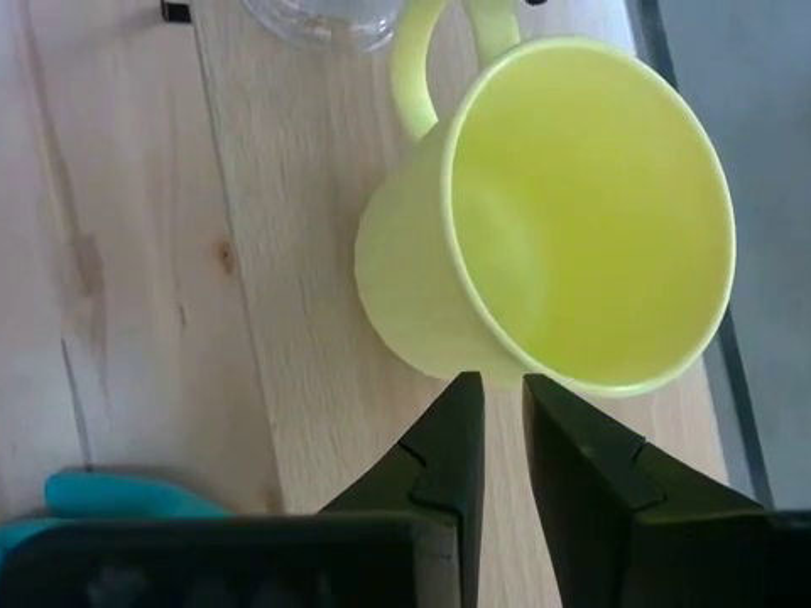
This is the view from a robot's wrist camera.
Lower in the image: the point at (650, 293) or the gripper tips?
The gripper tips

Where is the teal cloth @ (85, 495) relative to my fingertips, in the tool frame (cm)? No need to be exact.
Left by 19 cm, down by 12 cm, forward by 11 cm

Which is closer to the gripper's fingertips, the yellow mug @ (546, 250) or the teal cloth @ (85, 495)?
The yellow mug

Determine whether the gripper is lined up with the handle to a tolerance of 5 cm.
No

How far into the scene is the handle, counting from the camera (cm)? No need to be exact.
13 cm

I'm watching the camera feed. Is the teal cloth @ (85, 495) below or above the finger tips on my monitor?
Below

